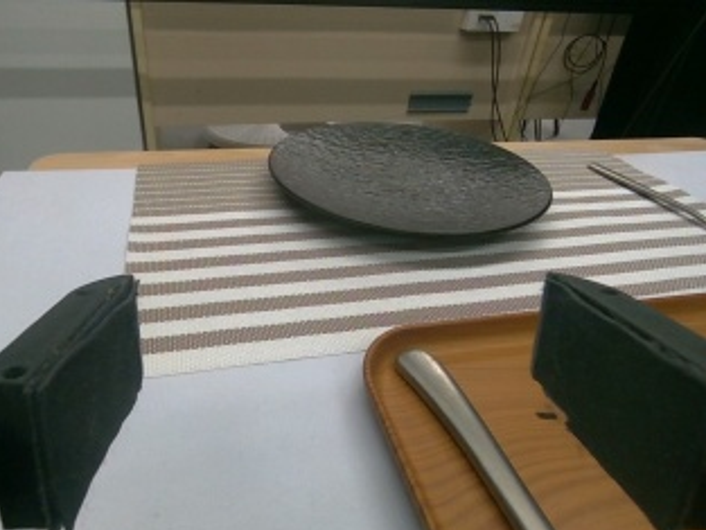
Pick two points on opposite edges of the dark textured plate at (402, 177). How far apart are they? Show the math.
Real size: about 19.9 cm
Edges: (276, 179), (544, 179)
Apparent size = 544 - 276 = 268 px
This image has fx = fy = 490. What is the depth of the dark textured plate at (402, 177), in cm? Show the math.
Depth = focal length * real size / apparent size = 490 * 19.9 / 268 = 36.4 cm
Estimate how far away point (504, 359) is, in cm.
22.7
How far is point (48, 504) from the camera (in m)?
0.065
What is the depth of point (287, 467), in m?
0.179
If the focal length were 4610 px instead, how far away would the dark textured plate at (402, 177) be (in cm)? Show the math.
Depth = focal length * real size / apparent size = 4610 * 19.9 / 268 = 342.3 cm
